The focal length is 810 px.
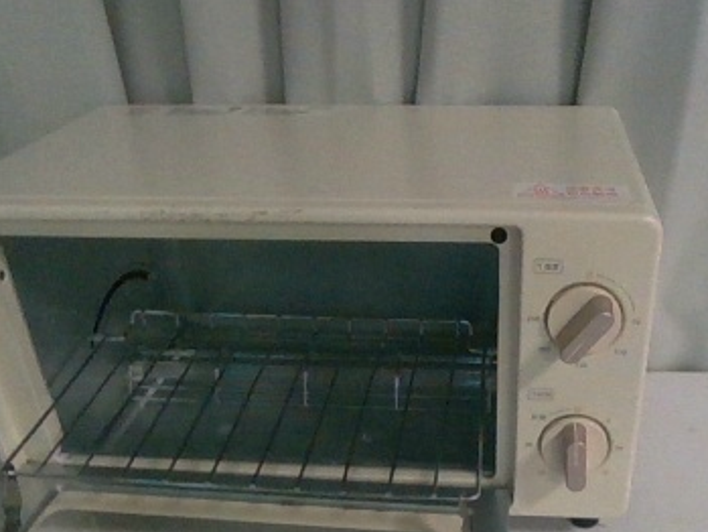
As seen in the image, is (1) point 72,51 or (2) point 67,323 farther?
(1) point 72,51

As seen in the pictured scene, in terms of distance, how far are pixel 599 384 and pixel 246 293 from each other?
0.971 ft

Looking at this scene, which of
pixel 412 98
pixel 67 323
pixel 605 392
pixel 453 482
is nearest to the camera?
pixel 605 392

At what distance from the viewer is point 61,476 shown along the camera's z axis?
18.64 inches

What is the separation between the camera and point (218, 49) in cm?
55.0

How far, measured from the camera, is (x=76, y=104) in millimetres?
575

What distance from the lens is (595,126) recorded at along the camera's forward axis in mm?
475

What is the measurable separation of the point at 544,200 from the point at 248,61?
0.263 metres

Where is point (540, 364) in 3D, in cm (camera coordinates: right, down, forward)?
(9.1, 4.8, 38.3)

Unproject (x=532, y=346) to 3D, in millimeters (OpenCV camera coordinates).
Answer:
(86, 38, 380)

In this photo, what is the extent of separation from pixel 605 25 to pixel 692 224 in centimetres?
15.1

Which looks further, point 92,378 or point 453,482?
point 92,378

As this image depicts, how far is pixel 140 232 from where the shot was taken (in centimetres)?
39.4

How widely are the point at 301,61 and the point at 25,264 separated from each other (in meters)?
0.217

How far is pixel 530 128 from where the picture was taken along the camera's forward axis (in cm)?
48.1

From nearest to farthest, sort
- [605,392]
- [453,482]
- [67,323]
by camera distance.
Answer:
[605,392], [453,482], [67,323]

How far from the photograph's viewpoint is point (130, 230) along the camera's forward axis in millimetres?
394

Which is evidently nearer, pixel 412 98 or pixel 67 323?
pixel 67 323

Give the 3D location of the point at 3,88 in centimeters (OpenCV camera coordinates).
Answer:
(-22.4, -11.2, 56.1)

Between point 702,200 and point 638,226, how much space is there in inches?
8.85

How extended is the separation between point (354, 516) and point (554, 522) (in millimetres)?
120

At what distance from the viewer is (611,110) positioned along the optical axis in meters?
0.513

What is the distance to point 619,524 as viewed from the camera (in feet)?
1.487
